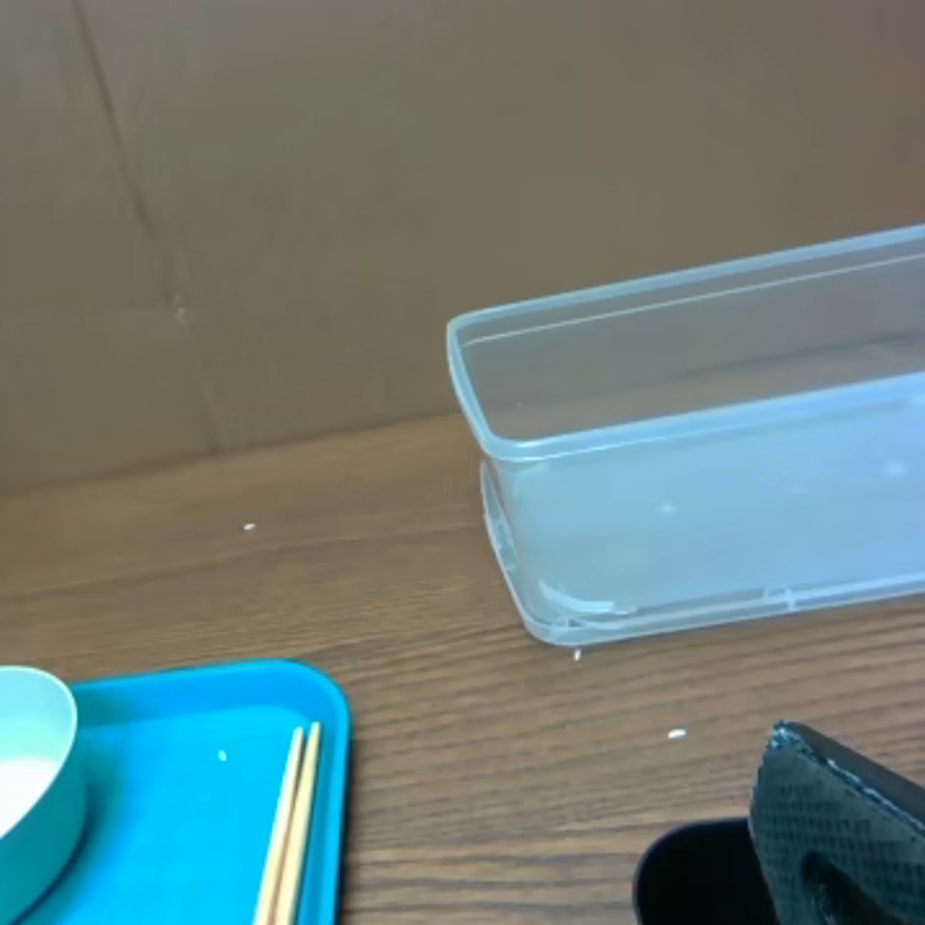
In terms of horizontal position, is the white bowl seen at (3, 707) to the right of the gripper? No.
Which way, right or left, should the chopstick seen at (289, 844) be shifted to be centred horizontally in the image? Right.
